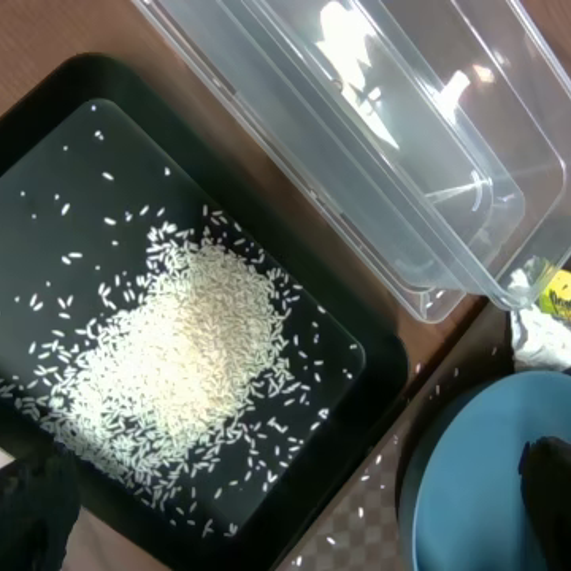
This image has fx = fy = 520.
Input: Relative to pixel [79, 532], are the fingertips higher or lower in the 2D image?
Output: higher
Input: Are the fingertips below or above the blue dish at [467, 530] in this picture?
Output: above
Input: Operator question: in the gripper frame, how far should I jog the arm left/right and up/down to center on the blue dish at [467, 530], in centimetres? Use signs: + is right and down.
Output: [13.1, 26.7]
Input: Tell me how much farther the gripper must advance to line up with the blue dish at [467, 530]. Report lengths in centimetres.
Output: 19.9
